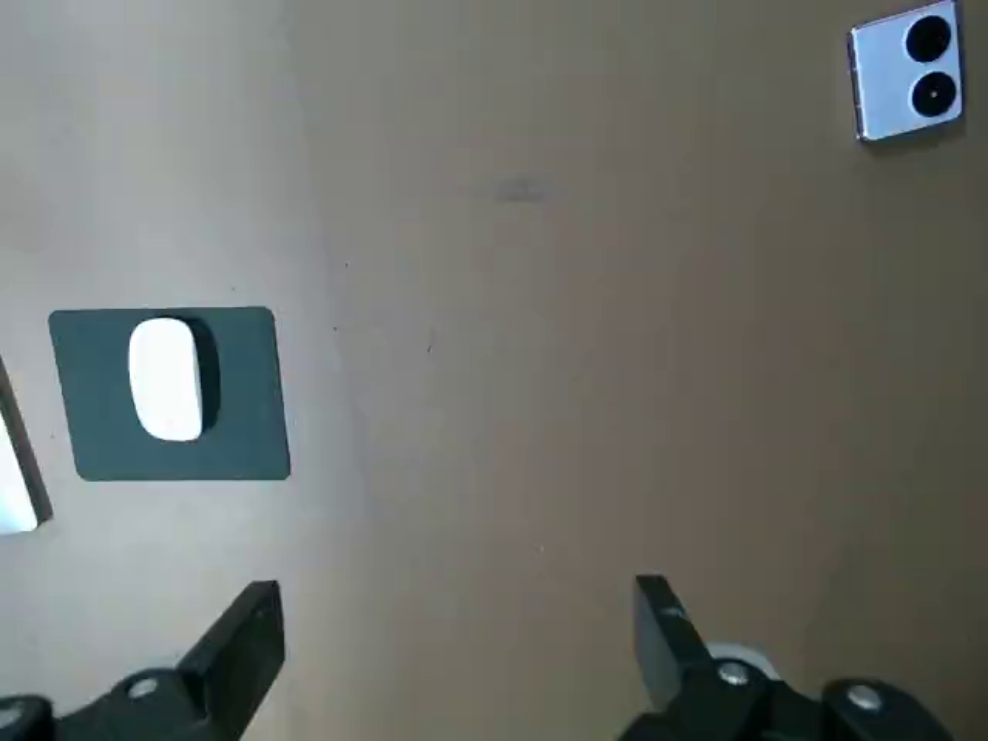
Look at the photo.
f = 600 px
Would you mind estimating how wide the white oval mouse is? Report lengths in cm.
approx. 6.5 cm
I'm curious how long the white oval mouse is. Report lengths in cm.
approx. 11.1 cm
